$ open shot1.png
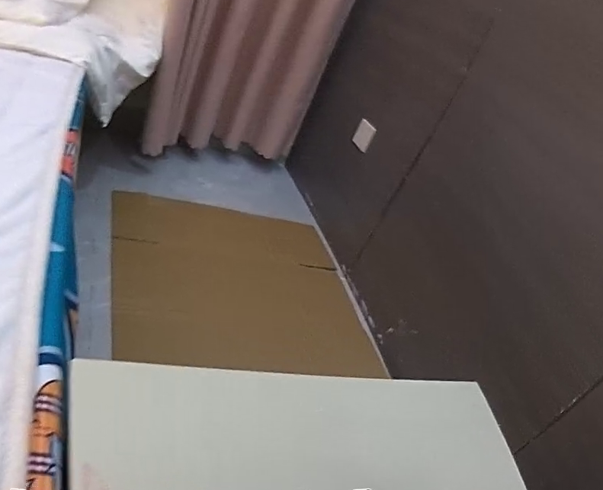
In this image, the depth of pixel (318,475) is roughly 0.32 metres.
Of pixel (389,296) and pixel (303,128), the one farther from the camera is pixel (303,128).
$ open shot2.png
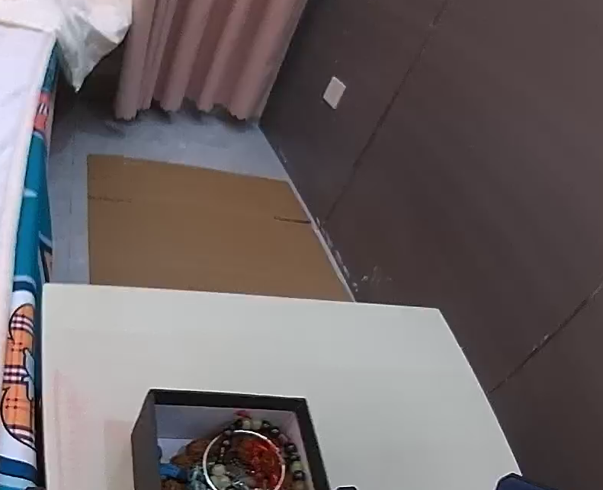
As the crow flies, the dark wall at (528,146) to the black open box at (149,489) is 0.91 metres.
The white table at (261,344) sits 0.39 metres from the camera.
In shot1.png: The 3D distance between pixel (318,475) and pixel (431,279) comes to 0.86 metres.
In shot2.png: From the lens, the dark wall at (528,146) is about 0.86 metres away.
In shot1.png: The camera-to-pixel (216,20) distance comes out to 1.38 metres.
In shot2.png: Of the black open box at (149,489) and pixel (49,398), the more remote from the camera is pixel (49,398).
